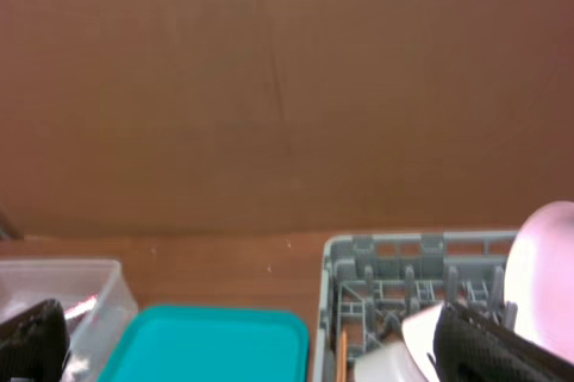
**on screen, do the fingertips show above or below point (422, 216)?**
below

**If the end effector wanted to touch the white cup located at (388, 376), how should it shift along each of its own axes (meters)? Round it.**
0.13 metres right, then 0.25 metres down, then 0.19 metres forward

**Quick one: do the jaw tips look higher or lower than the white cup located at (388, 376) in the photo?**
higher

